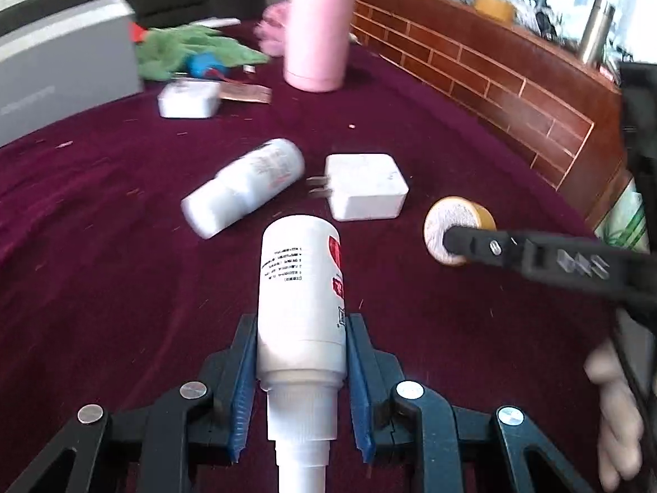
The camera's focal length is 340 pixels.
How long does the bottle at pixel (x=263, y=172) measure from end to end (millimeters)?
My estimate is 85 mm.
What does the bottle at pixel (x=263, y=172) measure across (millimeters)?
Just about 32 mm.
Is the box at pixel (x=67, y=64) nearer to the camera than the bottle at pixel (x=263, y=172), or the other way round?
The bottle is nearer.
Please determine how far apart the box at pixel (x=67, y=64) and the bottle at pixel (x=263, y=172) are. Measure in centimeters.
I'd say 24.7 cm.
